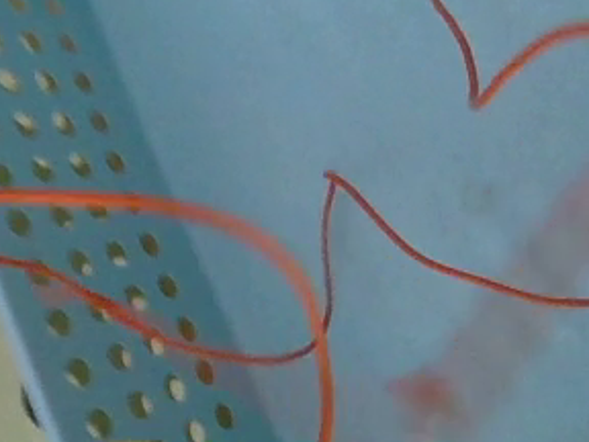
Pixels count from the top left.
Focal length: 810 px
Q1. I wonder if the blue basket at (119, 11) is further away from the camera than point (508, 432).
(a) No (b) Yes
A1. b

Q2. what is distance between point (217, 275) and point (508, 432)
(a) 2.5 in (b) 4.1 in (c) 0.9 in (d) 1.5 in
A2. b

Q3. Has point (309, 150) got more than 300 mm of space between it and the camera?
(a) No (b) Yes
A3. a

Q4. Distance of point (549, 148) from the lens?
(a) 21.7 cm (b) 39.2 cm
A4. a

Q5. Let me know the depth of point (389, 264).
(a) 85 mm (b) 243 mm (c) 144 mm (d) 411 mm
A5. b

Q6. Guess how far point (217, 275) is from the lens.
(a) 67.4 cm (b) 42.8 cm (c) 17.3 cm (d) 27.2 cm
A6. d

